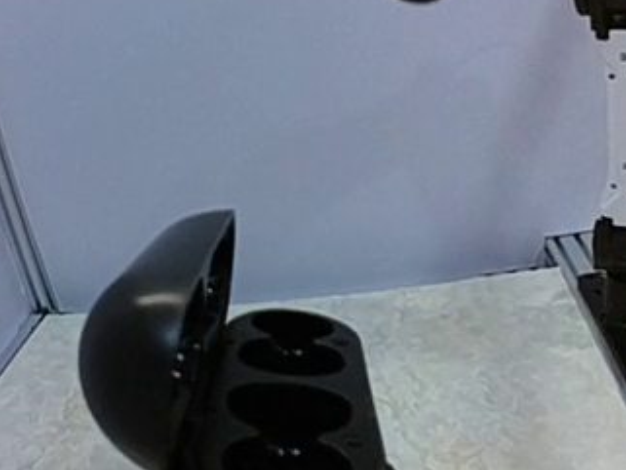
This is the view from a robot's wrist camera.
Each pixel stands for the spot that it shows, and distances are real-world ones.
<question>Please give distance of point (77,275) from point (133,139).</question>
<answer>Looks like 24.4 cm.</answer>
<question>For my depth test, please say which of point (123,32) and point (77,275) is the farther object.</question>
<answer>Point (77,275), it's more distant.</answer>
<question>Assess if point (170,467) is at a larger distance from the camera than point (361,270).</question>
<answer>No</answer>
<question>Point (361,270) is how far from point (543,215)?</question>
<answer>I'd say 25.3 cm.</answer>
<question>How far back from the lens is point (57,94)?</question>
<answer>Looks like 82.1 cm.</answer>
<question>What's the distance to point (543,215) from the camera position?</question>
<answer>Estimated at 84.5 cm.</answer>
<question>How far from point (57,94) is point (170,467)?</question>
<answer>My estimate is 84.2 cm.</answer>
